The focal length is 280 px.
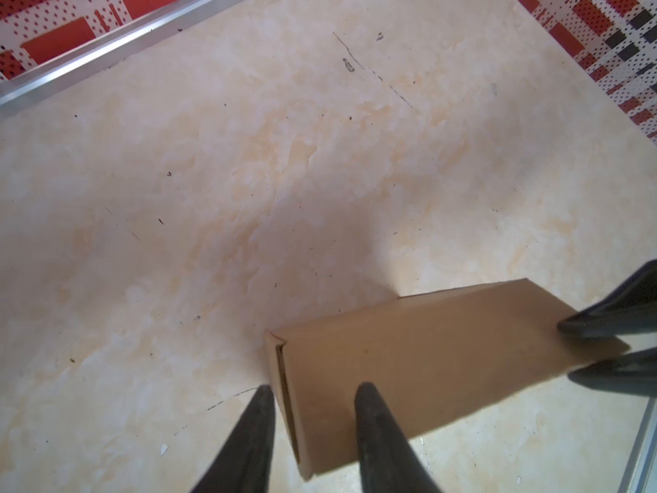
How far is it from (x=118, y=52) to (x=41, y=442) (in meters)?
0.358

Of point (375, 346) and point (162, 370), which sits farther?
point (162, 370)

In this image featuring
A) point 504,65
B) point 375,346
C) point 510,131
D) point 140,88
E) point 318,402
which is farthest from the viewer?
point 504,65

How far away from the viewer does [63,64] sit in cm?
28.9

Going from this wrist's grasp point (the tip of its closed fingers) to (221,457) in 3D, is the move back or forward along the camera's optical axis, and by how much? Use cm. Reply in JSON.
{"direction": "back", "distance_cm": 3.1}

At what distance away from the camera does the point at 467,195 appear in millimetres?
372

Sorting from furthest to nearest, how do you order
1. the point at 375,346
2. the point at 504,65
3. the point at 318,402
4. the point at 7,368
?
the point at 504,65, the point at 7,368, the point at 375,346, the point at 318,402

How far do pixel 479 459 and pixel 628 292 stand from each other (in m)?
0.238

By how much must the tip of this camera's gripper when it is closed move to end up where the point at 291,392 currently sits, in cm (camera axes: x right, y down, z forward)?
(-0.9, 0.5, 1.7)

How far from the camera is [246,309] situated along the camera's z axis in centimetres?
26.7

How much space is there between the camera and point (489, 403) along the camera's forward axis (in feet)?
0.368

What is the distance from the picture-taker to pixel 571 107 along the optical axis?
472 millimetres

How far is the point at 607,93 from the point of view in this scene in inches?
21.89

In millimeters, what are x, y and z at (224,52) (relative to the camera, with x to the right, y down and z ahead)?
(-126, -219, 327)

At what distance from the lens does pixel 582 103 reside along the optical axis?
18.96 inches

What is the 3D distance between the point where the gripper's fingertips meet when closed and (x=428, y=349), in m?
0.062

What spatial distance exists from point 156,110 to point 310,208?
19.3cm

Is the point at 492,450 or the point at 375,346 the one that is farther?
the point at 492,450

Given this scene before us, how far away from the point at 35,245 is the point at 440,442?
41.9 cm

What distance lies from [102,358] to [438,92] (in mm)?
489

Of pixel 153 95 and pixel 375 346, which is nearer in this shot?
pixel 375 346

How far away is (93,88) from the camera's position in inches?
10.87

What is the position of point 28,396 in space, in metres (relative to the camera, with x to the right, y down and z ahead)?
(-0.238, 0.111, 0.209)

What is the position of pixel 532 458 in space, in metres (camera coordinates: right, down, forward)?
(0.217, 0.212, 0.311)

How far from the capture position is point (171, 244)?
262 mm

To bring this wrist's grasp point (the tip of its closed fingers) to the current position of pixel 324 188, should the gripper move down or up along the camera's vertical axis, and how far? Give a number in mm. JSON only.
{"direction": "up", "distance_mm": 112}

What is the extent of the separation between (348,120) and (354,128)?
1.3 centimetres
